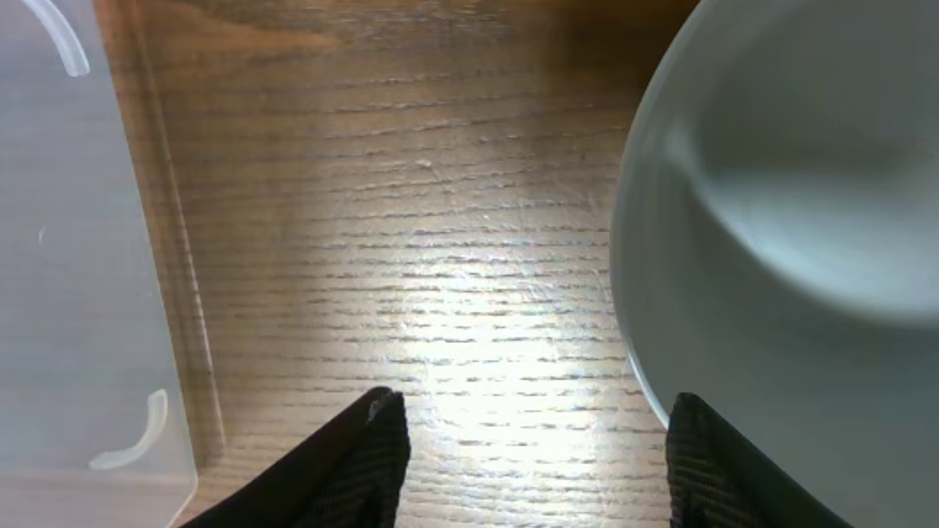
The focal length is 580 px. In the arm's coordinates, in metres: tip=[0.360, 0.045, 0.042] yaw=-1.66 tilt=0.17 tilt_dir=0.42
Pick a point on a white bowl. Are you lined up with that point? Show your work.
White bowl: at (861, 211)
Going straight down, the gripper lands at: (547, 302)
Offset right in the image ≈ 0.071 m
Offset up in the image ≈ 0.026 m
Image right, in the arm's axes = (cos(yaw), sin(yaw)) = (cos(-1.66), sin(-1.66)) = (-0.089, -0.996)
Image up, in the arm's axes = (-sin(yaw), cos(yaw)) = (0.996, -0.089)
Move = offset right × image right + offset up × image up = 0.071 × (-0.089, -0.996) + 0.026 × (0.996, -0.089) = (0.020, -0.073) m
New position = tip + move = (0.360, 0.045) + (0.020, -0.073) = (0.380, -0.028) m
Distance to move = √(0.020² + (-0.073)²) = 0.076 m
Lined up (within 0.02 m)? 0.076 ≥ 0.02, so no
